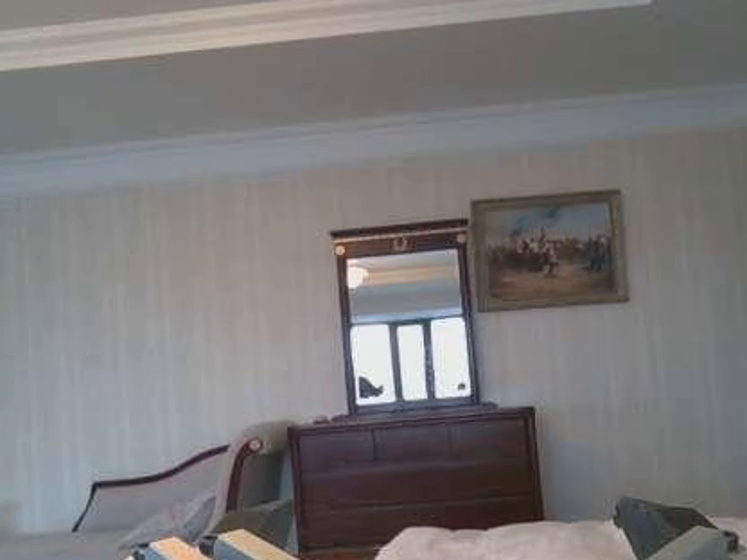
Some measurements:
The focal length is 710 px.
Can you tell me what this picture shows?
It shows a tilted view of a room with a dark wooden dresser, a mirror above it and a framed painting on a pale wall.

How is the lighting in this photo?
Dim and a bit soft

How much is the width of the framed painting @ (552, 250) (m)? A rough figure will do.
0.8 m

Quick one: depth of the framed painting @ (552, 250) (m)? A rough figure will do.
3.8 m

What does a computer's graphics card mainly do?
Renders images for the display

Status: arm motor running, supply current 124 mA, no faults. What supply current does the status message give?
The status message gives a supply current of 124 mA.

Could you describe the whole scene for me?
A dark wooden dresser stands against a pale, faintly striped wall, with a mirror above it and a gold-framed painting hanging to the right. To the left is a curved, wood-trimmed piece of upholstered furniture, and pale bedding or fabric fills part of the foreground. Parts of what look like gripper fingers show along the bottom edge.

